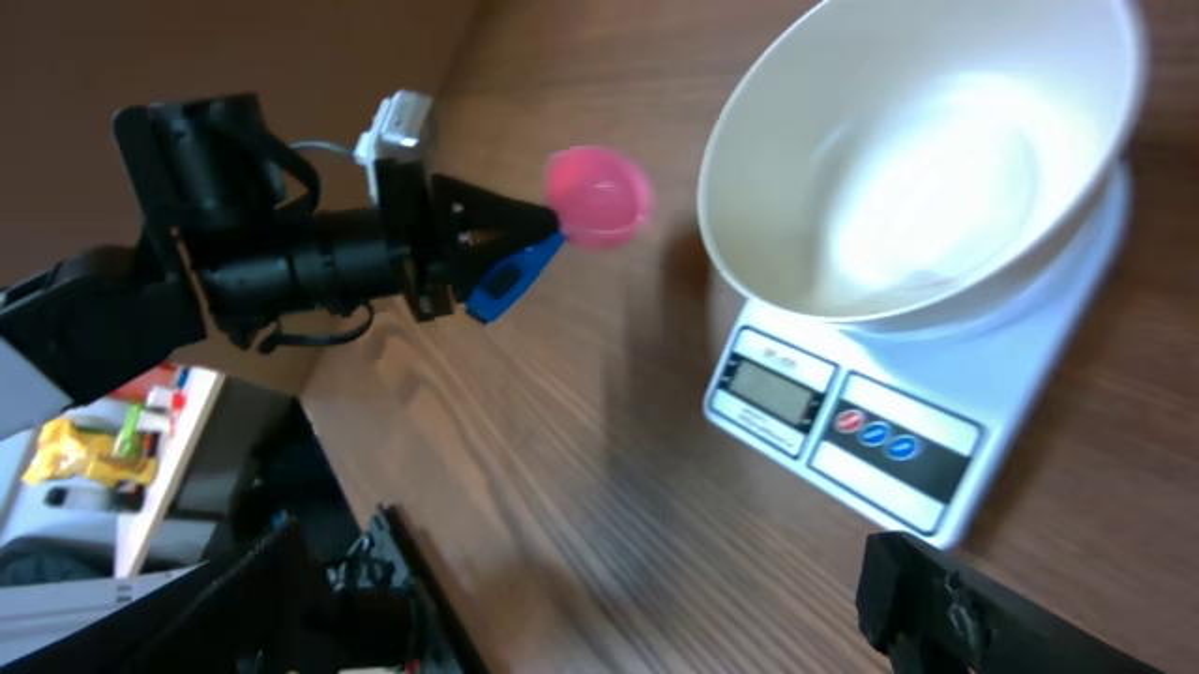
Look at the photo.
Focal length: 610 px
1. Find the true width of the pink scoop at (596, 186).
About 72 millimetres across.
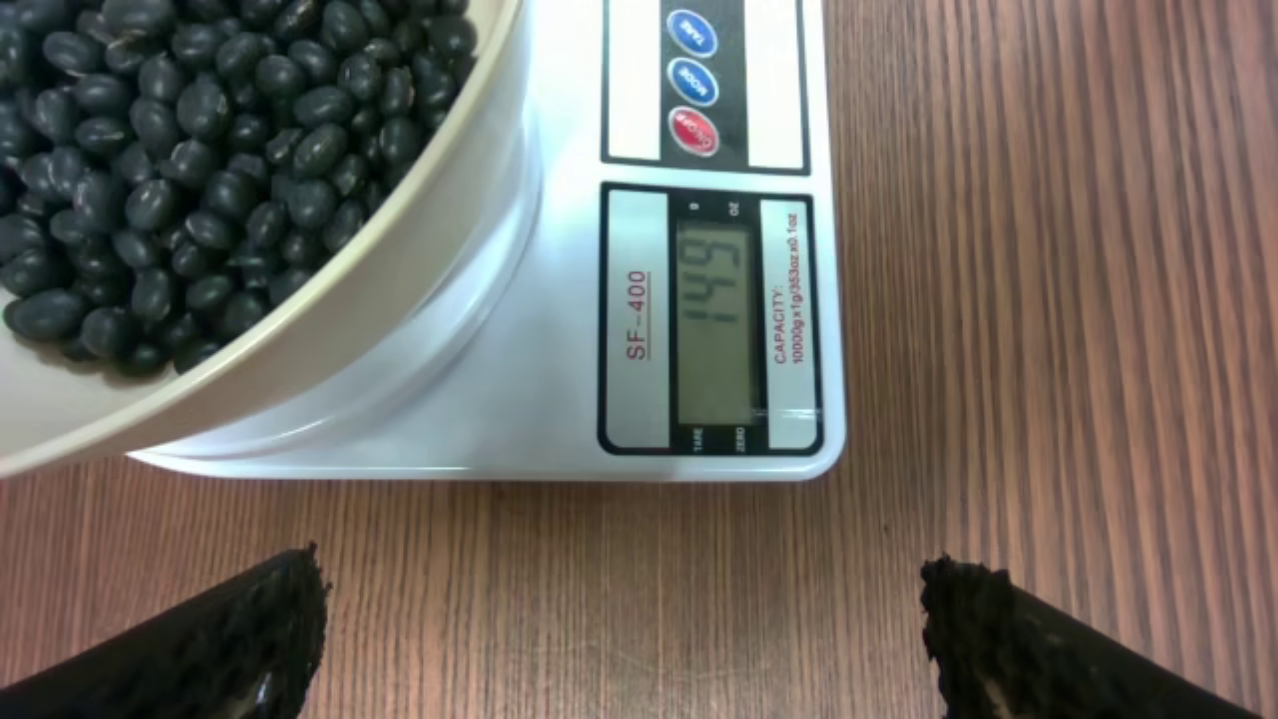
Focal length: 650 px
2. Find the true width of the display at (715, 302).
About 20 millimetres across.
